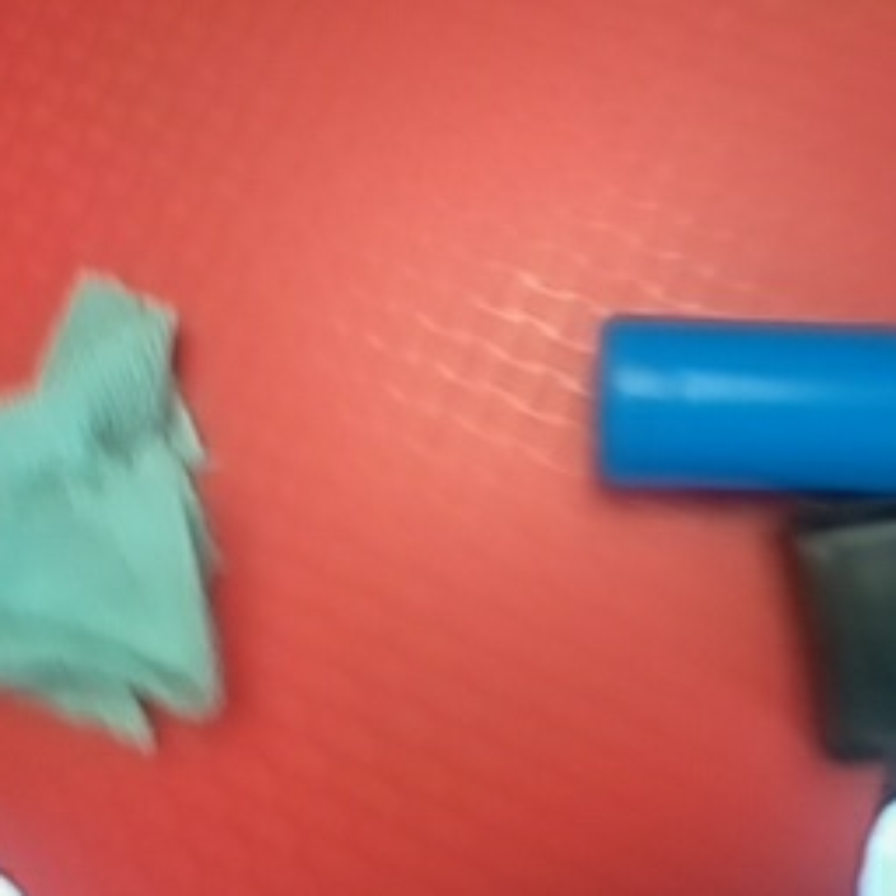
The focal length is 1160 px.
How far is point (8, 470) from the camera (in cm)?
23.2
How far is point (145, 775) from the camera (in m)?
0.250
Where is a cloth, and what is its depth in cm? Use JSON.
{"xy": [78, 523], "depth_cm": 23.3}
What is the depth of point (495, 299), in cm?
25.1
